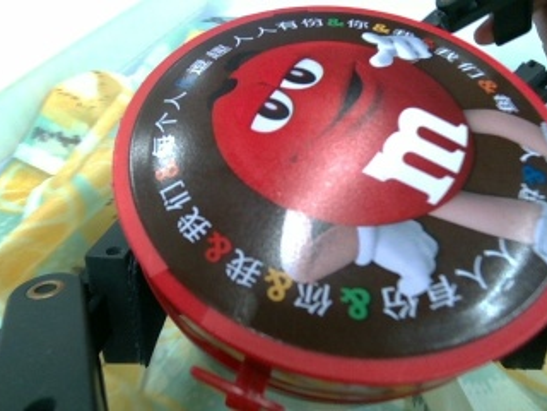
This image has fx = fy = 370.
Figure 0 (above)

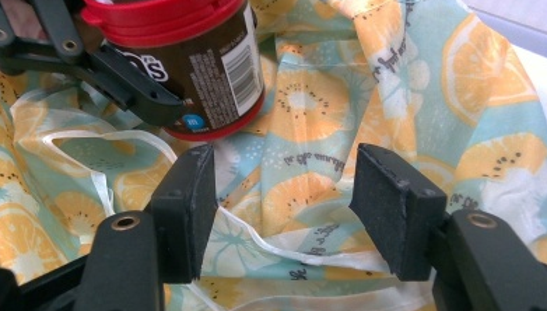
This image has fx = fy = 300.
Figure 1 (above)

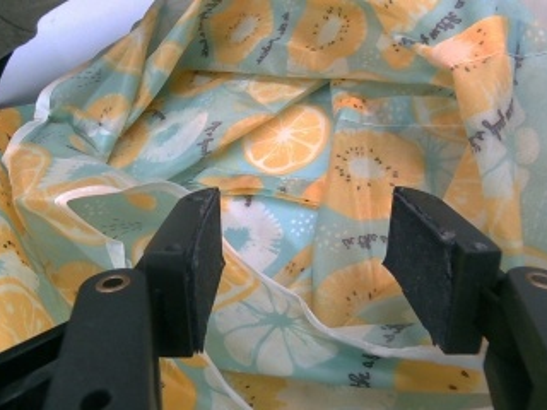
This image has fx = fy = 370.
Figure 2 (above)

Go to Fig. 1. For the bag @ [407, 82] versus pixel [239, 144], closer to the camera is the bag @ [407, 82].
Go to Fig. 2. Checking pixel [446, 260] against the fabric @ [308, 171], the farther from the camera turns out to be the fabric @ [308, 171].
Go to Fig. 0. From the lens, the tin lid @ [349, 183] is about 70 millimetres away.
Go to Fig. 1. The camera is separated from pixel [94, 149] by 155 millimetres.
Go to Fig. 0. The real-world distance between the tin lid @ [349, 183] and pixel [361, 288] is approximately 20 millimetres.
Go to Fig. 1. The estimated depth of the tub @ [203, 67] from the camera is 128 millimetres.
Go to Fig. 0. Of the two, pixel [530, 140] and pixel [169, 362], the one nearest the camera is pixel [530, 140].
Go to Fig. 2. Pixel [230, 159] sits 196 millimetres from the camera.
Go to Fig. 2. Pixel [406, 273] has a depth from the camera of 98 millimetres.
